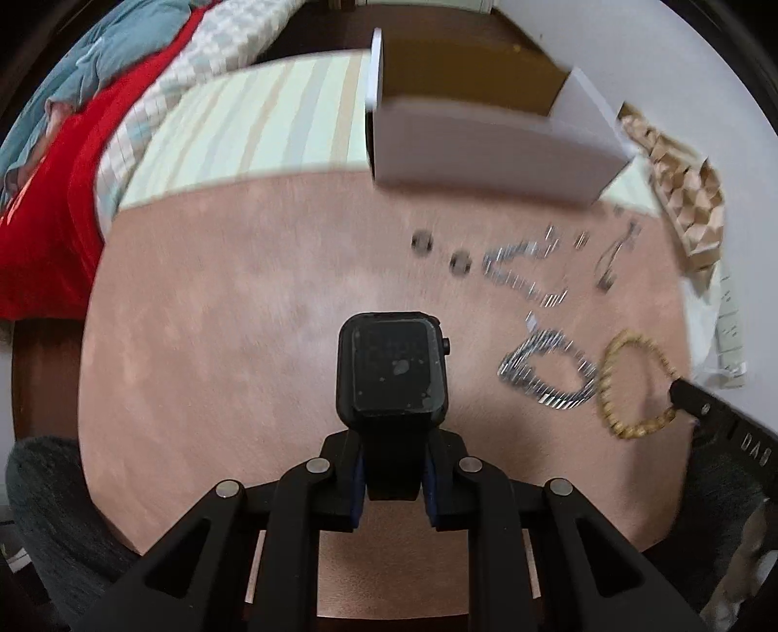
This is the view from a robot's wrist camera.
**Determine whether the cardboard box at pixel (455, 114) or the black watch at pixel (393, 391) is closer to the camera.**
black watch

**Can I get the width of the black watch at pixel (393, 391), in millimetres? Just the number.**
31

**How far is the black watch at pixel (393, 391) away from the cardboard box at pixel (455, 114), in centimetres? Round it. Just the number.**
13

